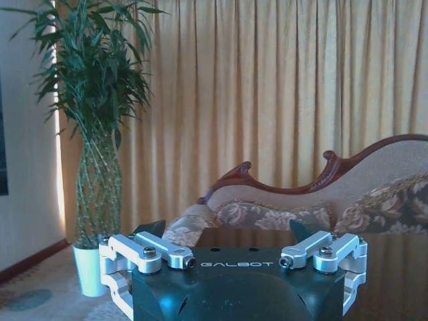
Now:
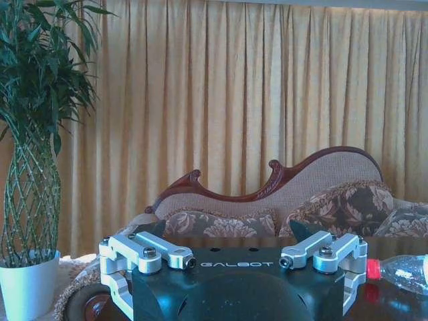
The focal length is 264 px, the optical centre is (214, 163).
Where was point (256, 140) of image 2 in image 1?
[309, 130]
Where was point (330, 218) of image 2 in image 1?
[394, 213]
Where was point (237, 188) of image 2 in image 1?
[288, 180]
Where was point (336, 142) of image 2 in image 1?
[401, 129]
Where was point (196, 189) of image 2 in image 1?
[247, 181]
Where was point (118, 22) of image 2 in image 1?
[169, 20]
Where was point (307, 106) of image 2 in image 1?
[367, 91]
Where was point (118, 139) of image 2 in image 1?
[171, 133]
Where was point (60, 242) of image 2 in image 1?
[123, 228]
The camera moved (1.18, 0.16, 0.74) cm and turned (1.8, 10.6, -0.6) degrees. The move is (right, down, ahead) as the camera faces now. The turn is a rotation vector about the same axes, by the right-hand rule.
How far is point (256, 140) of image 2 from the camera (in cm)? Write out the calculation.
Match in image 1: (309, 130)
Lens distortion: small
With the camera's turn undone = (309, 130) rotated by (-1.8, -10.6, 0.6) degrees = (257, 140)
Shift in x = 257 - 256 = 1 px, too small to triangulate
Depth by eye ~ 230.9 cm
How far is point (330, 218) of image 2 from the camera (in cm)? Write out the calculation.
Match in image 1: (394, 213)
Lens distortion: small
With the camera's turn undone = (394, 213) rotated by (-1.8, -10.6, 0.6) degrees = (330, 218)
Shift in x = 330 - 330 = 0 px, too small to triangulate
Depth by eye ~ 156.6 cm
